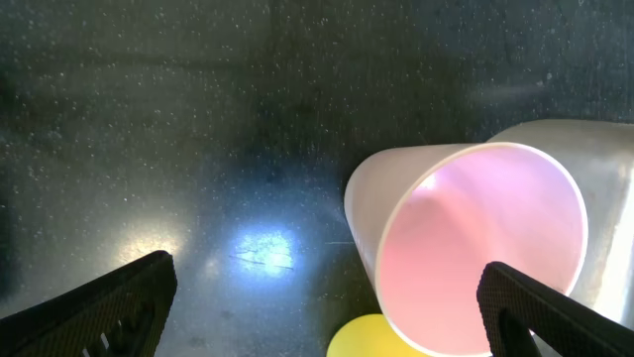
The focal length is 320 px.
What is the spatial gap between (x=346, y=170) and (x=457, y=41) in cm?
9.9

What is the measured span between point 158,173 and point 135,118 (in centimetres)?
2.9

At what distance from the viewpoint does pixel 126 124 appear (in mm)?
159

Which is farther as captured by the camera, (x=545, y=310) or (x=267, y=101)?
(x=267, y=101)

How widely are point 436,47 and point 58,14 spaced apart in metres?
0.191

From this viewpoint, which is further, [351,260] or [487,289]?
[351,260]

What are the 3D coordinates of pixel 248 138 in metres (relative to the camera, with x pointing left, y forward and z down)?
(0.033, 0.171, -0.022)

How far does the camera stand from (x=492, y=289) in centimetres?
9.1

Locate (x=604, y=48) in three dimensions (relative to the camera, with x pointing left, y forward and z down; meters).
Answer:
(-0.189, 0.205, -0.084)

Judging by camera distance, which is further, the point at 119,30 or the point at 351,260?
the point at 351,260

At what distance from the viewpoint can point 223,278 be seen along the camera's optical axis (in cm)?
18.0

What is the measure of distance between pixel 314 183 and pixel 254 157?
0.037 metres

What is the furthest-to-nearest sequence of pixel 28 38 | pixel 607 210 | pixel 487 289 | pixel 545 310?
pixel 607 210
pixel 28 38
pixel 487 289
pixel 545 310

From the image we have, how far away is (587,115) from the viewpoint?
0.690ft

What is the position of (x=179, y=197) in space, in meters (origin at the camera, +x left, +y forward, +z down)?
(0.069, 0.169, 0.010)

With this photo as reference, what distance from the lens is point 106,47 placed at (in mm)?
152

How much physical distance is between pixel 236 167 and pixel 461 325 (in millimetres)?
127

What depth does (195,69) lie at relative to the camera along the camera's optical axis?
161 mm

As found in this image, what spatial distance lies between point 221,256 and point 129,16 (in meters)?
0.129

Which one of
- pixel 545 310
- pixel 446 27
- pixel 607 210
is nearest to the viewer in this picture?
pixel 545 310

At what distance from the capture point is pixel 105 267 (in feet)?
0.550

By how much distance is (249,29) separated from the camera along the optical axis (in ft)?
0.533

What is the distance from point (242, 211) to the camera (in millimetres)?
177
